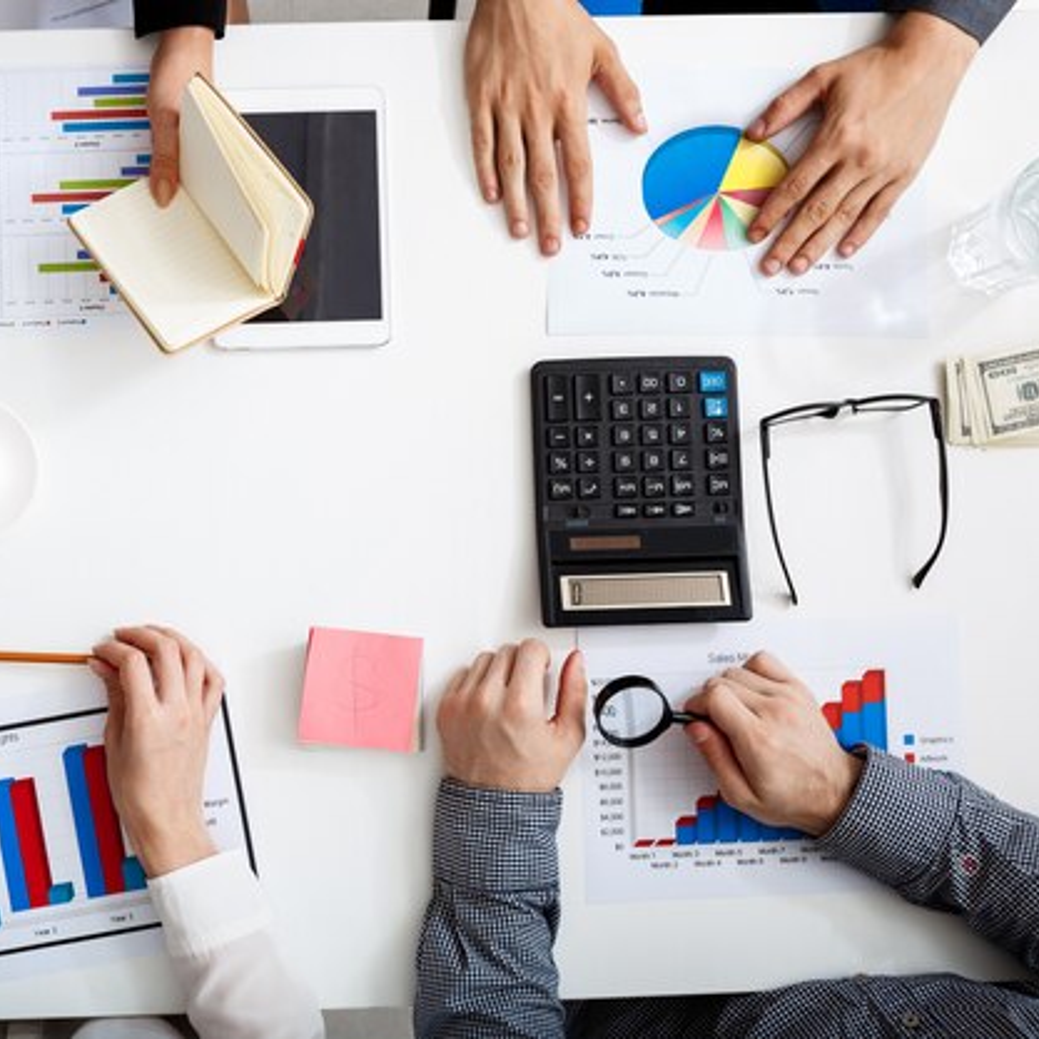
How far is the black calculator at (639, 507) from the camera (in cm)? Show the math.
Edge pixels: (636, 357), (636, 625)
Actual span ≈ 23.8 cm
Apparent span = 625 - 357 = 268 px
Focal length ≈ 1040 px
Depth = focal length · actual span / apparent span = 1040 · 23.8 / 268 = 92.4 cm
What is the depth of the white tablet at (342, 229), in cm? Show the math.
Edge pixels: (301, 90), (301, 350)
Actual span ≈ 23.2 cm
Apparent span = 350 - 90 = 260 px
Depth = focal length · actual span / apparent span = 1040 · 23.2 / 260 = 92.8 cm
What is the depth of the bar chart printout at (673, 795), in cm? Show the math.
Edge pixels: (577, 761), (961, 761)
Actual span ≈ 34.5 cm
Apparent span = 961 - 577 = 384 px
Depth = focal length · actual span / apparent span = 1040 · 34.5 / 384 = 93.4 cm
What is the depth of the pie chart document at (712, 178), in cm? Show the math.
Edge pixels: (593, 202), (936, 204)
Actual span ≈ 31.1 cm
Apparent span = √((936 - 593)² + (204 - 202)²) = 343 px
Depth = focal length · actual span / apparent span = 1040 · 31.1 / 343 = 94.3 cm
